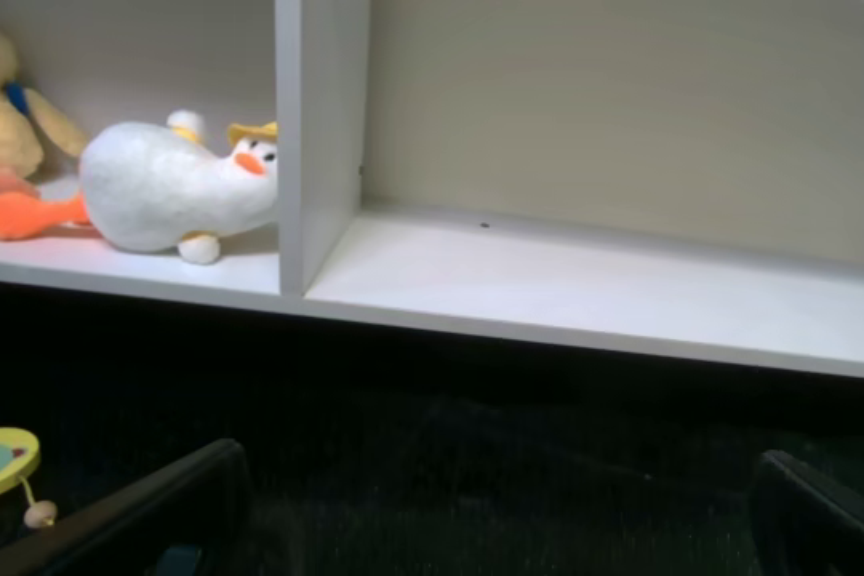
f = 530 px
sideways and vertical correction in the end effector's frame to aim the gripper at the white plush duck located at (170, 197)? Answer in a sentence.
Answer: Go 20.5 cm left and 2.5 cm down.
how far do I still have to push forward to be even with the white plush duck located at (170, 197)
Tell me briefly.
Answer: 23.0 cm more.
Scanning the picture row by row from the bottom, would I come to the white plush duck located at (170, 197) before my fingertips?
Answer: No.
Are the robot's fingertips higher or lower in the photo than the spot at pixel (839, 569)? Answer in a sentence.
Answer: In the photo, the robot's fingertips appear higher than the spot at pixel (839, 569).
